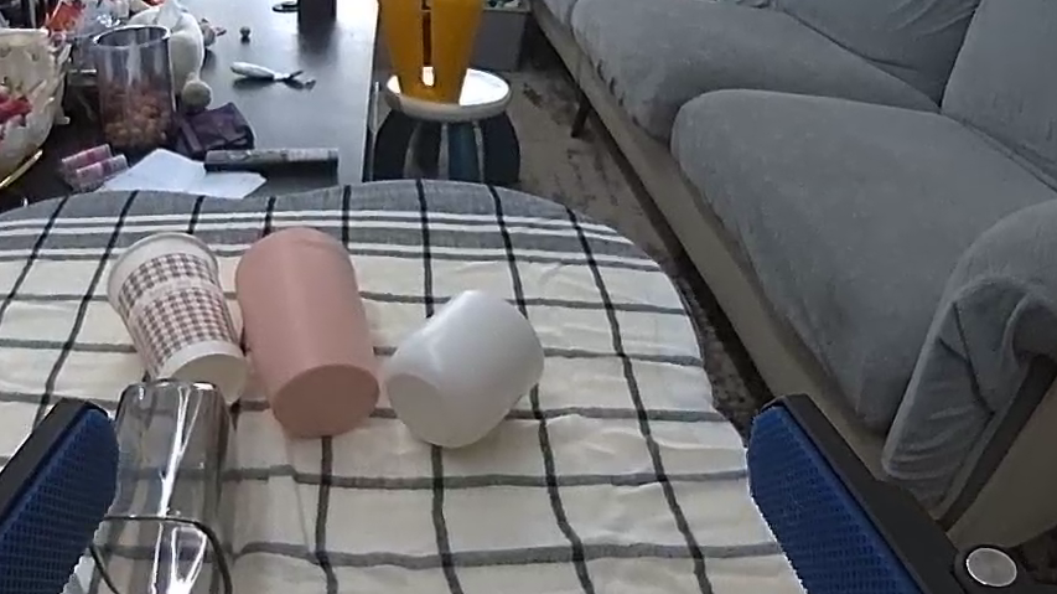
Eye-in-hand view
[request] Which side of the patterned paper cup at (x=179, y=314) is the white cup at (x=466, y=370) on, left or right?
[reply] right
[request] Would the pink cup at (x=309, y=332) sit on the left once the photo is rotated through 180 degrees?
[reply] no
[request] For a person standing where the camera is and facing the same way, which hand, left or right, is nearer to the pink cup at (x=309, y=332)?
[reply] left
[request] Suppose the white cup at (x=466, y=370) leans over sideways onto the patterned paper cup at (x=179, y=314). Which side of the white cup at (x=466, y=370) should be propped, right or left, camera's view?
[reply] left
